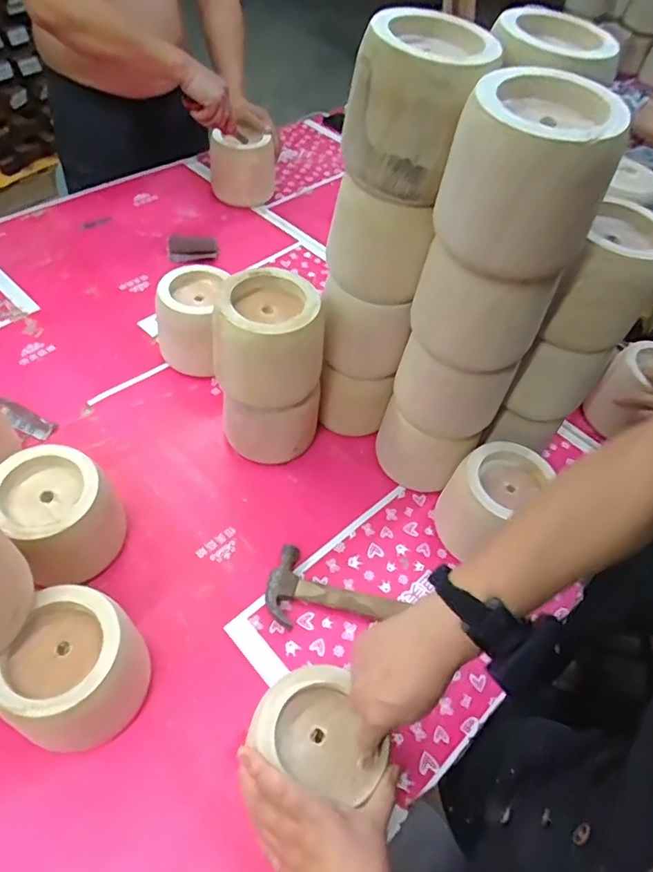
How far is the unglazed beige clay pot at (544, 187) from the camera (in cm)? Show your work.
Edge pixels: (567, 72), (485, 276)
Physical span: about 18.7 cm
Span in the image = sqrt((567 - 485)^2 + (276 - 72)^2) = 220 px
Focal length: about 550 px
Distance from the camera = focal length * physical span / span in the image = 550 * 18.7 / 220 = 46.8 cm
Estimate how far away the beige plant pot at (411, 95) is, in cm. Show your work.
Edge pixels: (449, 15), (364, 190)
Physical span: about 18.8 cm
Span in the image = sqrt((449 - 364)^2 + (190 - 15)^2) = 195 px
Distance from the camera = focal length * physical span / span in the image = 550 * 18.8 / 195 = 53.0 cm
